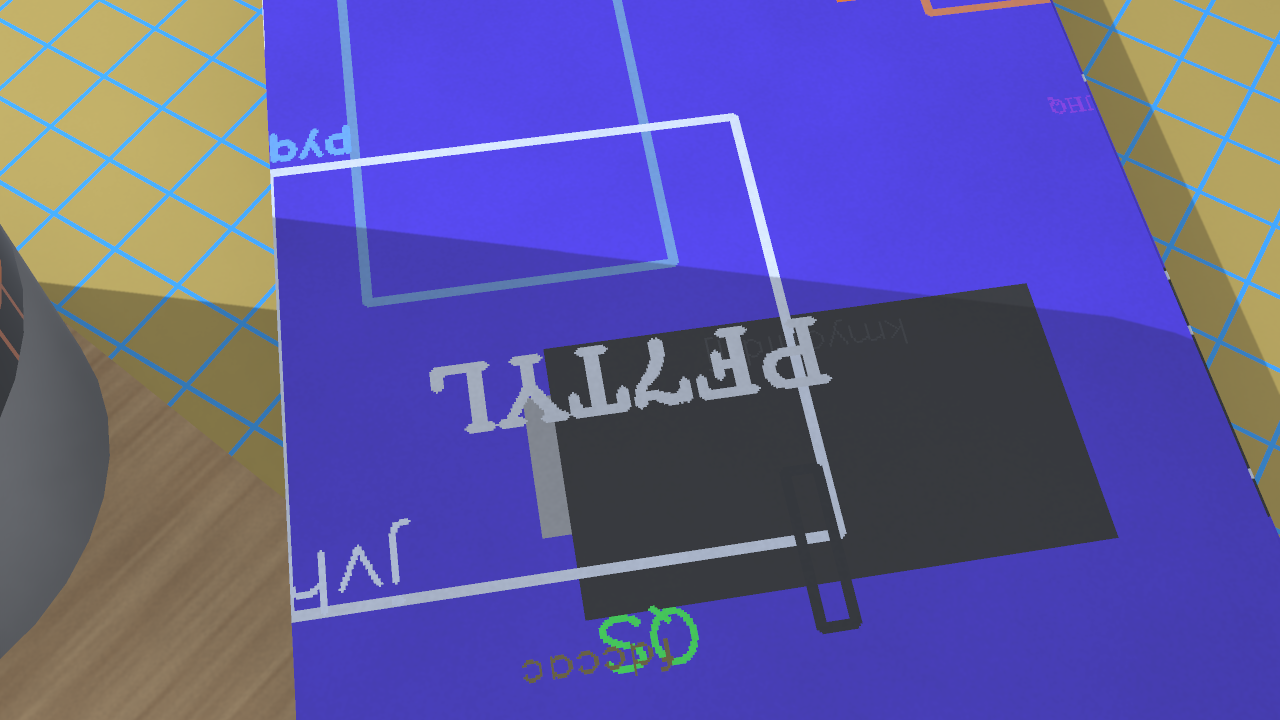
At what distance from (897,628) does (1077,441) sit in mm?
41

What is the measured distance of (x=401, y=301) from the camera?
0.715 ft

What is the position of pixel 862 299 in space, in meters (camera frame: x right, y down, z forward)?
(0.035, -0.009, 0.220)

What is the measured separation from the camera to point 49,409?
0.210m

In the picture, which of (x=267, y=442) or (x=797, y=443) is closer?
(x=797, y=443)

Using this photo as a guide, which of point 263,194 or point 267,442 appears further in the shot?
point 263,194

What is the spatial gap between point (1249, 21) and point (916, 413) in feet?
0.459

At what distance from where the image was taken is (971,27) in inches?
9.77

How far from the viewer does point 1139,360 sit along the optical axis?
0.215m

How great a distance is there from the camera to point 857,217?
227 mm

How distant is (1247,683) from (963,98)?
0.105m

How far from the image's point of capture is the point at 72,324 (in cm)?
24.9

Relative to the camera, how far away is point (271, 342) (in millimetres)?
248

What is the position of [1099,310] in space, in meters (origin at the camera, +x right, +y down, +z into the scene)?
(0.072, -0.008, 0.219)

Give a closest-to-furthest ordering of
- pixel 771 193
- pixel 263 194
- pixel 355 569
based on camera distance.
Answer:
pixel 355 569
pixel 771 193
pixel 263 194

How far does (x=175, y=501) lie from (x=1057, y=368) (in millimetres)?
143

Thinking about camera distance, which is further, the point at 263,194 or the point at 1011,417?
the point at 263,194

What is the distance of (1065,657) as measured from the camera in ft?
0.627

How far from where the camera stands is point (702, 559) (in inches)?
7.78

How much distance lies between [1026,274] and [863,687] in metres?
0.073

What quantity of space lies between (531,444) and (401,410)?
20 millimetres

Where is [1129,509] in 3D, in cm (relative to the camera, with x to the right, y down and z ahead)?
(7.0, 2.2, 20.2)

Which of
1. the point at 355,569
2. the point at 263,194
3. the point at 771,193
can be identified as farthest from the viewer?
the point at 263,194
